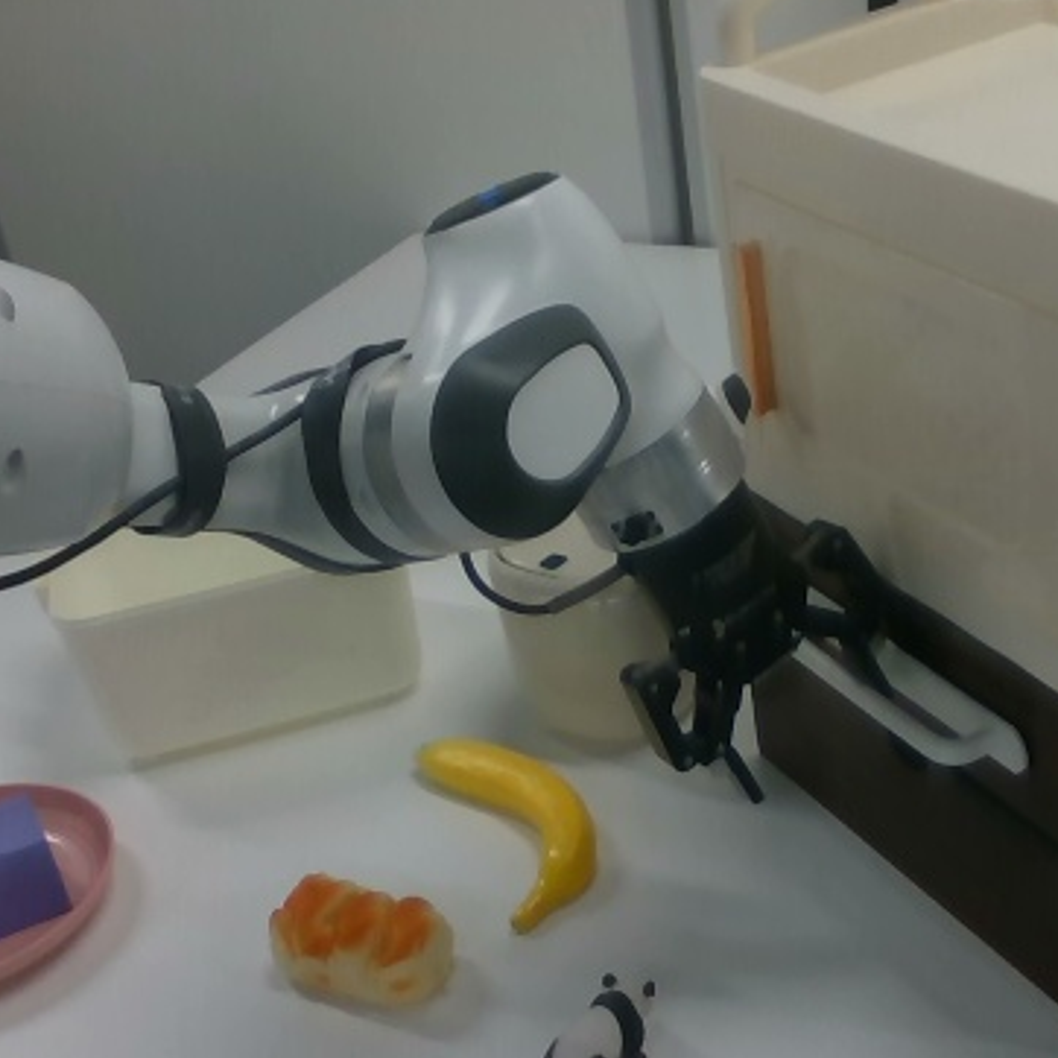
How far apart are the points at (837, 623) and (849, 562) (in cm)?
3.3
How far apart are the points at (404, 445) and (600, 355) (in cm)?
9.8
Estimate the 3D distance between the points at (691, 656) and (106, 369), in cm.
37.3
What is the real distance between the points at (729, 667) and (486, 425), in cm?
22.5
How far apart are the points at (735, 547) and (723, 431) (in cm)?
5.8
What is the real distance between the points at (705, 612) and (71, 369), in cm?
36.8
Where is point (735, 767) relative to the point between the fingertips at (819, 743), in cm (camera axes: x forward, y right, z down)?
-3.0, -4.8, 1.1
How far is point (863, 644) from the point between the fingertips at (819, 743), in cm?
6.1
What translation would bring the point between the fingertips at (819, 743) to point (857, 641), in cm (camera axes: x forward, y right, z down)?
-2.1, 1.8, -5.6
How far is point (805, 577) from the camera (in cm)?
92.2
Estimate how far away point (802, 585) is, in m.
0.92
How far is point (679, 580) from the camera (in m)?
0.87
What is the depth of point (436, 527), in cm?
77.1
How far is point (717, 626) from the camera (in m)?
0.91
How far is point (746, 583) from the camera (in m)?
0.88
